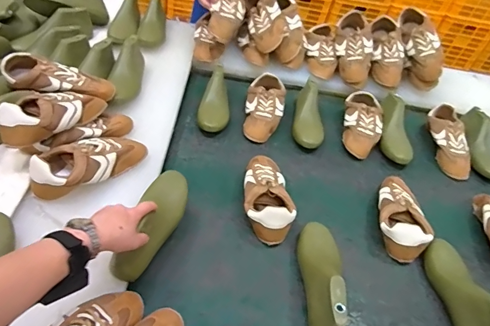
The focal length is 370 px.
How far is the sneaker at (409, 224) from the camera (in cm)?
81.3
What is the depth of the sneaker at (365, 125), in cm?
102.4
